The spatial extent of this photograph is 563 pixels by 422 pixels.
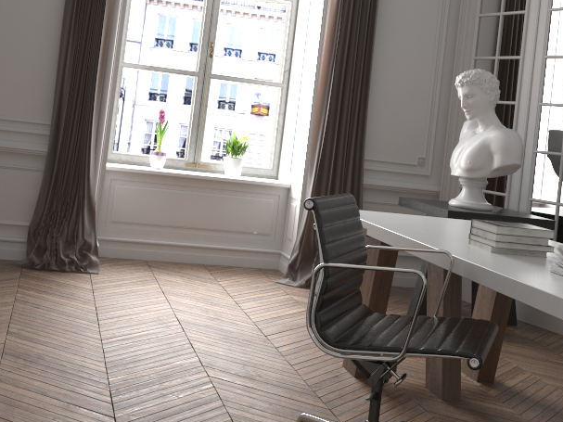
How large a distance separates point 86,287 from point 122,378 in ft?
5.73

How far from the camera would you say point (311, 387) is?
3791mm

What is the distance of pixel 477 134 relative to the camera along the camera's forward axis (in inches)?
212

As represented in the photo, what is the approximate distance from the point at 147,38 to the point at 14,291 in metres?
5.05

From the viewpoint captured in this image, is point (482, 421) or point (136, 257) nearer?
point (482, 421)

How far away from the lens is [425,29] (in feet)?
21.0

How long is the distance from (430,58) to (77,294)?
3282 mm

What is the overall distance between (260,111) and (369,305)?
6020mm

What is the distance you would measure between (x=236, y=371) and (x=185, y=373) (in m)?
0.24

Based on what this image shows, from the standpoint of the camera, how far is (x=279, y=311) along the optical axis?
5.22m

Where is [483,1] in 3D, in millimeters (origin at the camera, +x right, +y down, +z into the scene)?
(1564, -1609, 6175)

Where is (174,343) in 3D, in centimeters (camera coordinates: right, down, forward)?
(-53, 65, 422)

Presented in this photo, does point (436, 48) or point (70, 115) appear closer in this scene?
point (70, 115)

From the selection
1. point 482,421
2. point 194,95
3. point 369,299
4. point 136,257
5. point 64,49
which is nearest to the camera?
point 482,421

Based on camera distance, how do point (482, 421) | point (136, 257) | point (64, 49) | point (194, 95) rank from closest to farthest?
point (482, 421), point (64, 49), point (136, 257), point (194, 95)

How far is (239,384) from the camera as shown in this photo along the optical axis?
3.70m

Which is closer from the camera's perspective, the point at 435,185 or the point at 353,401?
the point at 353,401

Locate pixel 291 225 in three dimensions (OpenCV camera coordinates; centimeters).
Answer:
(8, 11, 647)

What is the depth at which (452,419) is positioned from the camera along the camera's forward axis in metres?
3.59

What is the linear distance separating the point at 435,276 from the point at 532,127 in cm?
224

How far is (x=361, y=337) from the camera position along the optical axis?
2622mm

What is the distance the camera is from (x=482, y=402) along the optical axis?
3.88 metres

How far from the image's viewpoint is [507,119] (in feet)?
19.5
